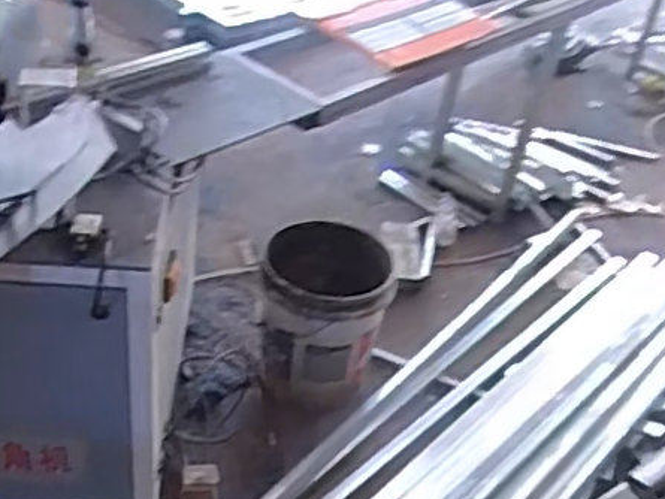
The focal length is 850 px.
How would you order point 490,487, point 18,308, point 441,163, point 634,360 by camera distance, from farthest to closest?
1. point 441,163
2. point 634,360
3. point 490,487
4. point 18,308

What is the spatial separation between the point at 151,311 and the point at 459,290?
1190mm

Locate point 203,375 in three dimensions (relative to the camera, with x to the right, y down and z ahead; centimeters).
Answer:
(-27.5, 27.1, 180.7)

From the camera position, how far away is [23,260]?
3.868 ft

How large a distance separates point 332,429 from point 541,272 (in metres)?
0.854

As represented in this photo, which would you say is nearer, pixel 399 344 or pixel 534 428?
pixel 534 428

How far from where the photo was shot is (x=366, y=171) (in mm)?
2701

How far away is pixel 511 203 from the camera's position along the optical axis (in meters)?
2.495

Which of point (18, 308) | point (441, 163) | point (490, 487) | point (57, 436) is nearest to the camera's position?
point (18, 308)

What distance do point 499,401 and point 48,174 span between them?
1.202 metres

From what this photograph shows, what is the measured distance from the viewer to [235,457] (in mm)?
1837

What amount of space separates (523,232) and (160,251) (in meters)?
1.425

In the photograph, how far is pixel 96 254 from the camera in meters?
1.204

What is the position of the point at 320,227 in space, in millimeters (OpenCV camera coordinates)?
(-28, -47, 1945)

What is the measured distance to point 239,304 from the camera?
7.121ft

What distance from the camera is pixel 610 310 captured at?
7.260 feet

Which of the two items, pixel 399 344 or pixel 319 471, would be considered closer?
pixel 319 471

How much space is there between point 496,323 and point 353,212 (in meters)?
0.638

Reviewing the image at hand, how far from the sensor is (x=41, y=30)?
1.712m

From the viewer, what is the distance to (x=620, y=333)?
2.112 metres

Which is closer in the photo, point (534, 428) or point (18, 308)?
point (18, 308)

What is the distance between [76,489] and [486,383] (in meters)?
0.970

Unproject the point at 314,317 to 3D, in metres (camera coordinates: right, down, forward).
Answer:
(-0.037, 0.140, 1.738)
